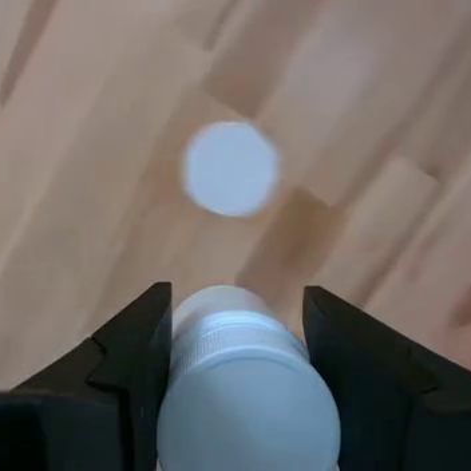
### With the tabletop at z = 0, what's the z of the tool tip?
The tips are 17.3 cm up.

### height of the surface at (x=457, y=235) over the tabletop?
Its height is 0.0 cm.

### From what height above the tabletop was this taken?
It's 27.6 cm up.

